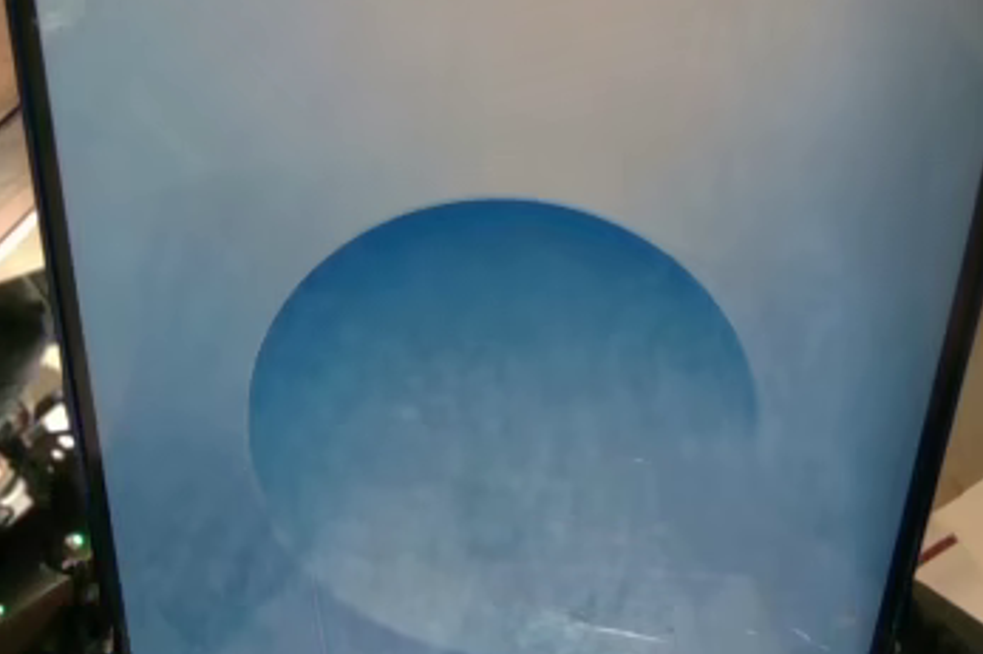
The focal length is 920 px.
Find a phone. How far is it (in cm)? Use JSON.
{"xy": [528, 86], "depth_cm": 7.0}
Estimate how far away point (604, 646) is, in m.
0.089
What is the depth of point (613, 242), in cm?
7.4
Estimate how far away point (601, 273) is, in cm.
7.5
